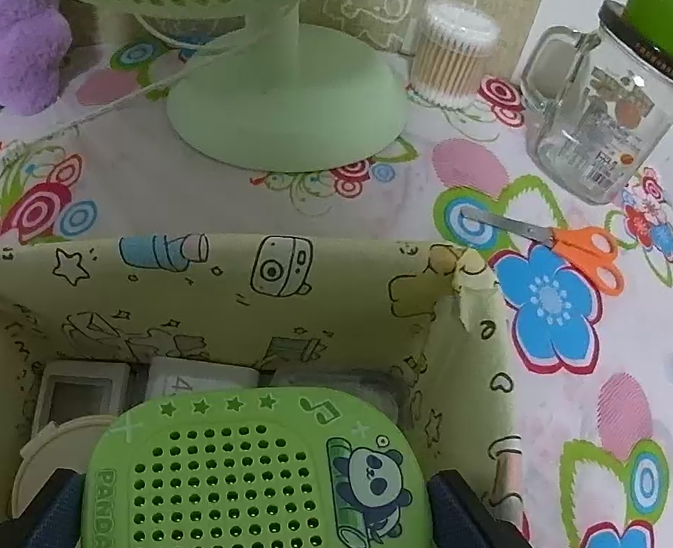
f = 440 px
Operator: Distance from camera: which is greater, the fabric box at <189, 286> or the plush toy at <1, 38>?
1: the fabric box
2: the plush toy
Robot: 2
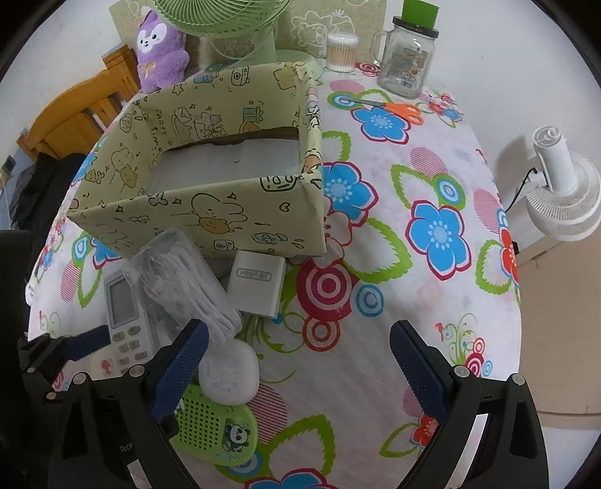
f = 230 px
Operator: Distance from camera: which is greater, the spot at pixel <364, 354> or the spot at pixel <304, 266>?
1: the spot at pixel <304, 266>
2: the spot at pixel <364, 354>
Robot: 1
